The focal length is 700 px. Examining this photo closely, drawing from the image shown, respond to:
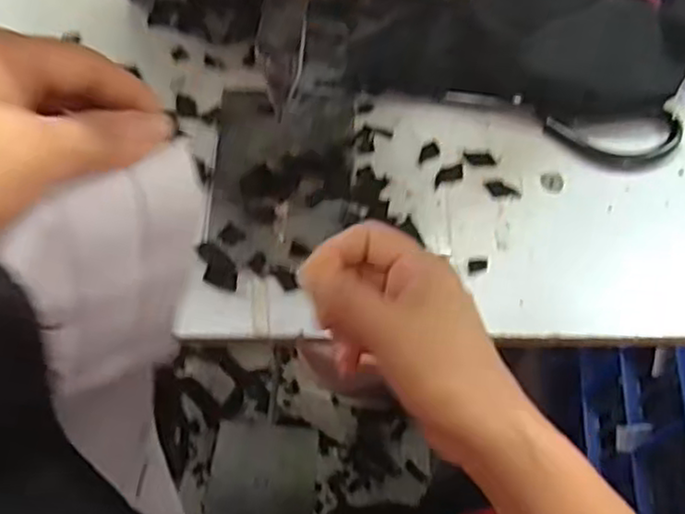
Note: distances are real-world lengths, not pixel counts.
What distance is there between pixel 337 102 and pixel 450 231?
0.417 feet

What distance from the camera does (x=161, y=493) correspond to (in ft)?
1.826

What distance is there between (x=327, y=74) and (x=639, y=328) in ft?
0.898

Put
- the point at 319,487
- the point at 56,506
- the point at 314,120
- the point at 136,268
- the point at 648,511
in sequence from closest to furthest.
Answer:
the point at 136,268 < the point at 56,506 < the point at 314,120 < the point at 648,511 < the point at 319,487

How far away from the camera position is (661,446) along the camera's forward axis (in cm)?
74.9

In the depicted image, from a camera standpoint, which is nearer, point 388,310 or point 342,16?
point 388,310

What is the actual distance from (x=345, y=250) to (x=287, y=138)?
0.142 m

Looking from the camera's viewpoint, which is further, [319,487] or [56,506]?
[319,487]

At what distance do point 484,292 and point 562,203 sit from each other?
0.301 ft

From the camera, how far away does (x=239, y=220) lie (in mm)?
445

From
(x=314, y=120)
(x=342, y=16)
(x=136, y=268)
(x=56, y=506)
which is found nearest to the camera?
(x=136, y=268)

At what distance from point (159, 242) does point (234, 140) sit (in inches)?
7.33

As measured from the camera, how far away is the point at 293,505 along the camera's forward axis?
820 mm

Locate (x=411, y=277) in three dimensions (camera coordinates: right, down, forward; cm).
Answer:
(3.4, 1.0, 34.3)

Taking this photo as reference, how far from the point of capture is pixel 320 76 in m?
0.507

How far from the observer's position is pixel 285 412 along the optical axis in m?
1.087

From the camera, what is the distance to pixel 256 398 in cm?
109.1

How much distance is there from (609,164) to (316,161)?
0.688ft

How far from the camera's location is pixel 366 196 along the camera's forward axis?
462mm

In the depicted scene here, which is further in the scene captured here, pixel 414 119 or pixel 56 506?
pixel 414 119

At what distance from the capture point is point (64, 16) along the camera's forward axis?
1.740 feet

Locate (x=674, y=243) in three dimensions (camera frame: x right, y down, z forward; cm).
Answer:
(22.1, -1.0, 46.4)

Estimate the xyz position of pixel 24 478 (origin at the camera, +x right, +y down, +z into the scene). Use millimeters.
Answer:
(-187, 130, 427)
